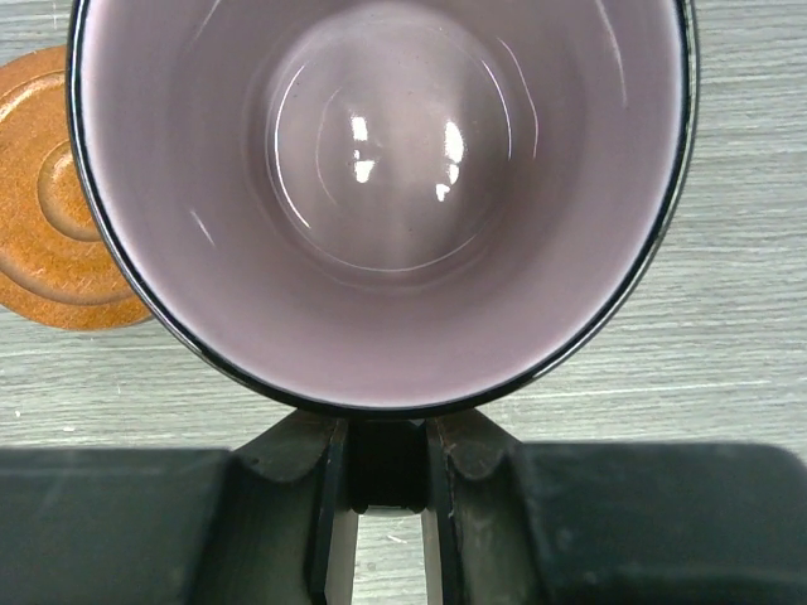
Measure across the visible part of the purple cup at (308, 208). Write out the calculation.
True size ~ 9.5 cm
Endpoints: (92, 208), (672, 208)
Size in pixels = 672 - 92 = 580 px
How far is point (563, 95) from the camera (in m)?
0.101
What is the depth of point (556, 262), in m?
0.093
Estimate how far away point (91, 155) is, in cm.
8.0
